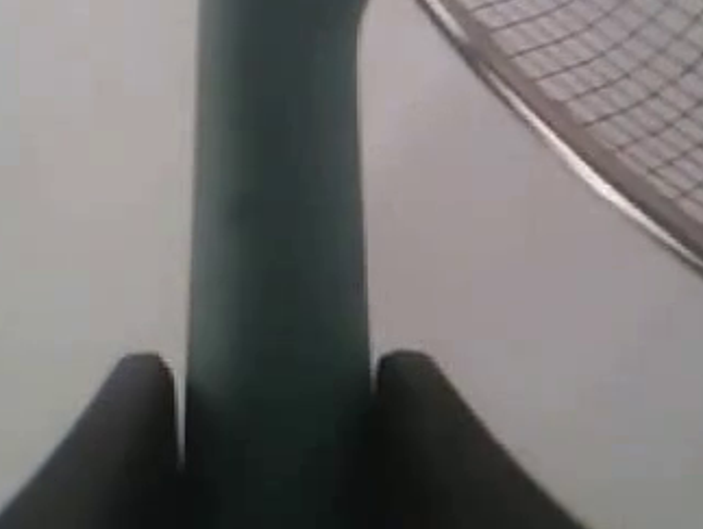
Who's farther from the camera here, the surface at column 536, row 508 or the surface at column 66, row 3? Answer in a sentence.
Between the surface at column 536, row 508 and the surface at column 66, row 3, the one lying at greater depth is the surface at column 66, row 3.
Judging from the image, how far is the surface at column 66, row 3 from the surface at column 351, row 7? Answer in a sentence.
The estimated distance from the surface at column 351, row 7 to the surface at column 66, row 3 is 24.3 cm.
quick check: the surface at column 166, row 262 or the surface at column 414, row 168 closer to cam? Answer in a sentence.
Looking at the surface at column 166, row 262 and the surface at column 414, row 168, the camera sits closer to the surface at column 414, row 168.
How far does the camera sit from the surface at column 351, row 7? Answer in a sentence.
The surface at column 351, row 7 sits 11.8 cm from the camera.
What's the distance from my viewpoint to the surface at column 645, row 118? Answer in a sentence.
The picture puts the surface at column 645, row 118 at a depth of 23.6 cm.
For this image, determine the depth of the surface at column 273, row 144. Answer in a sentence.
By my estimate, the surface at column 273, row 144 is 11.2 cm from the camera.
Can you measure the surface at column 536, row 508 to the surface at column 645, row 118? Answer in a sentence.
The estimated distance from the surface at column 645, row 118 to the surface at column 536, row 508 is 16.3 cm.
Between the surface at column 414, row 168 and the surface at column 166, row 262, how far is it? Answer in a sentence.
As the crow flies, the surface at column 166, row 262 to the surface at column 414, row 168 is 8.5 cm.
